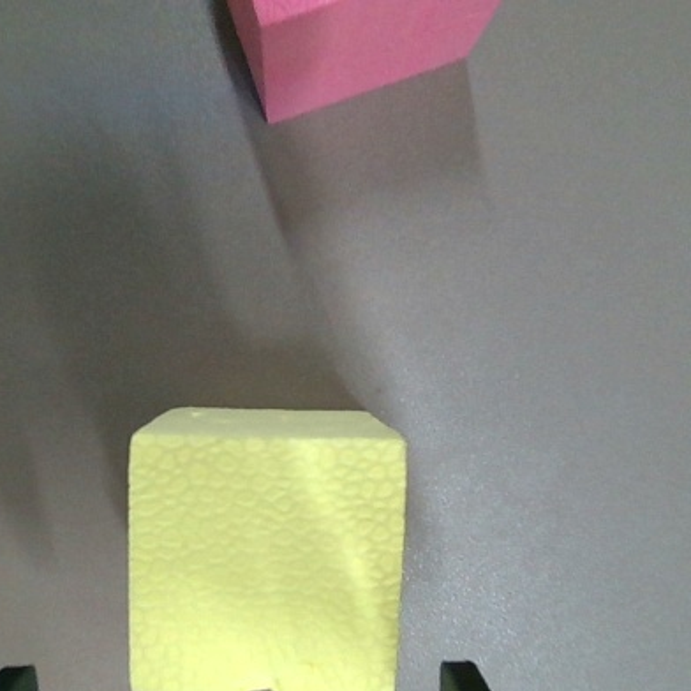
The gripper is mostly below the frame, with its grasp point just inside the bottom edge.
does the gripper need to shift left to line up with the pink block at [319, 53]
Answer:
nope
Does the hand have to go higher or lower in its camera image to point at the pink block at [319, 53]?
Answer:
Nudge it up.
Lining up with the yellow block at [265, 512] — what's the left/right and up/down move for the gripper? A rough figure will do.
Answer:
1 centimeter to the right and 4 centimeters up to line up with the yellow block at [265, 512].
